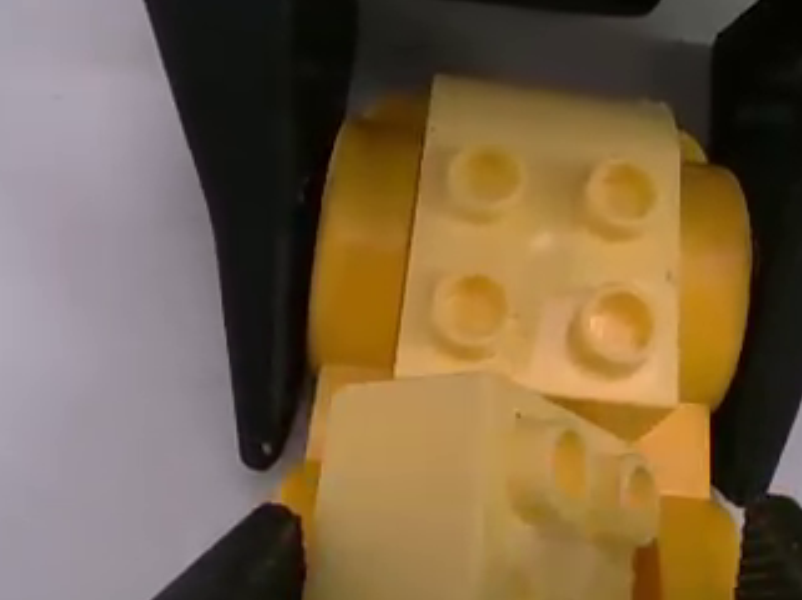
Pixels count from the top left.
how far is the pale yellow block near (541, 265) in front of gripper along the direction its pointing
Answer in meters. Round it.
That'd be 0.03 m.

